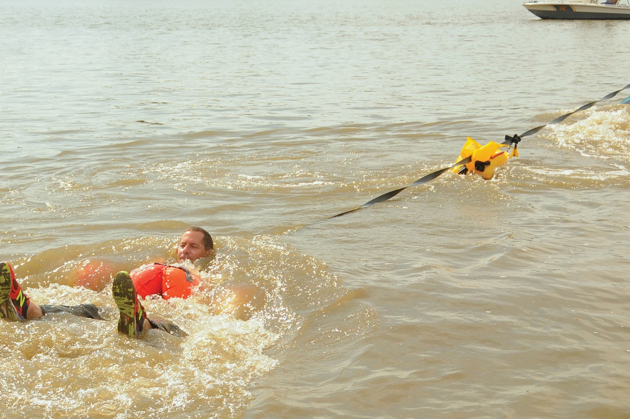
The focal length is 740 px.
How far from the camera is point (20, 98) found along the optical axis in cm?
1563

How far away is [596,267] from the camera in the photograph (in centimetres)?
581

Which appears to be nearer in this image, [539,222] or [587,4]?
[539,222]

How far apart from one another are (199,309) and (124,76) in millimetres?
15492

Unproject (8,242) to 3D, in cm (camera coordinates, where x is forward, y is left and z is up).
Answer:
(683, 281, -30)

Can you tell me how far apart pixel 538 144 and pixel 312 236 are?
15.9 ft

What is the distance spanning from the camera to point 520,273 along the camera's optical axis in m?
5.76

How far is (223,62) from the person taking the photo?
23.1 m

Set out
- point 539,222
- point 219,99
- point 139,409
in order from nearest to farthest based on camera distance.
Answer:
1. point 139,409
2. point 539,222
3. point 219,99

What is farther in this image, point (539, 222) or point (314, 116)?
point (314, 116)

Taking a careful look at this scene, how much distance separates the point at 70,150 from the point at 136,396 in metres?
7.22

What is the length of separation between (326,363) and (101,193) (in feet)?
15.7

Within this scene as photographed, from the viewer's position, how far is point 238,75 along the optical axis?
19649mm

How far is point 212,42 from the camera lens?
1232 inches

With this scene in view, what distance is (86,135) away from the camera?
38.2 ft

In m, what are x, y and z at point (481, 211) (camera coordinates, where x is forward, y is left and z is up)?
(7.44, -1.67, -0.02)

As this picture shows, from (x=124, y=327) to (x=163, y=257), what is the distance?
6.44 feet

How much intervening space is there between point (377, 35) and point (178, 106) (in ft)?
69.0

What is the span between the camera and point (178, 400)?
3.98 meters

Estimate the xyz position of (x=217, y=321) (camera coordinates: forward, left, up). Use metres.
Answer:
(5.14, 0.67, -0.77)

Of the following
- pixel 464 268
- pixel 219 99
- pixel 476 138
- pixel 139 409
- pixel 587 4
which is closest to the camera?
pixel 139 409

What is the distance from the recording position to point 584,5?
40.6 metres
